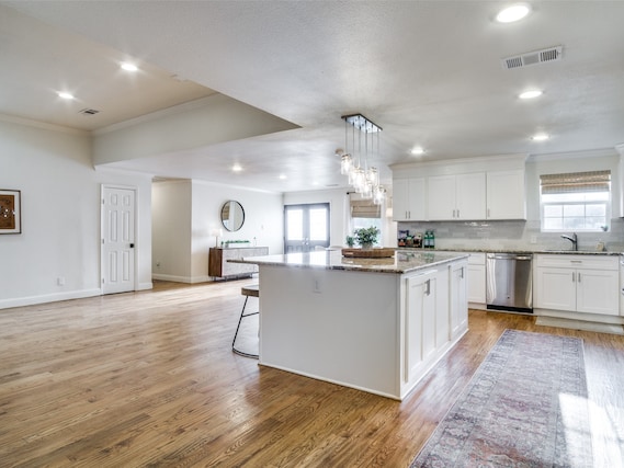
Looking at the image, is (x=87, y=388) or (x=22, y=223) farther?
(x=22, y=223)

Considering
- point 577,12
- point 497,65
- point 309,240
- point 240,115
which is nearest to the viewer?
point 577,12

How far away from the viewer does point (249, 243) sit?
9551mm

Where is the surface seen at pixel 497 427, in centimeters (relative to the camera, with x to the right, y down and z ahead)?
(117, 122, 233)

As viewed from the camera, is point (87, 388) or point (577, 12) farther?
point (87, 388)

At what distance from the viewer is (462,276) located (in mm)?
4226

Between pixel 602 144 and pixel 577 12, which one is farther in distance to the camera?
pixel 602 144

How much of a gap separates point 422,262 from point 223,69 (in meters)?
2.21

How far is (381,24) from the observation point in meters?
2.15

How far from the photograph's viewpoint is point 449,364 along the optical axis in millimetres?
3395

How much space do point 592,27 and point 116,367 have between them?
4306 mm

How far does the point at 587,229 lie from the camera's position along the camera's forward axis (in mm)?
5470

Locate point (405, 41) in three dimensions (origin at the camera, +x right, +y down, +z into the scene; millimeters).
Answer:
(584, -1208, 2318)

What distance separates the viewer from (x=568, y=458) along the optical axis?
202cm

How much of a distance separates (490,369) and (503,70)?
8.08ft

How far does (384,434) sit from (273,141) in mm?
3557

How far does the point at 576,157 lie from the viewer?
18.0 ft

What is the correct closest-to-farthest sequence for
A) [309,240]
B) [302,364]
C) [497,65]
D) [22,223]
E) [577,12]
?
[577,12] → [497,65] → [302,364] → [22,223] → [309,240]

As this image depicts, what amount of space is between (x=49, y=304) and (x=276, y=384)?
494cm

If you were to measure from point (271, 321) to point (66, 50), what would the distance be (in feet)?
10.6

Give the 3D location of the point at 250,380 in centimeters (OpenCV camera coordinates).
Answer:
(-50, 120, 303)

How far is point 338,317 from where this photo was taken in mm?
2963

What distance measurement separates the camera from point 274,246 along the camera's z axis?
35.2 feet
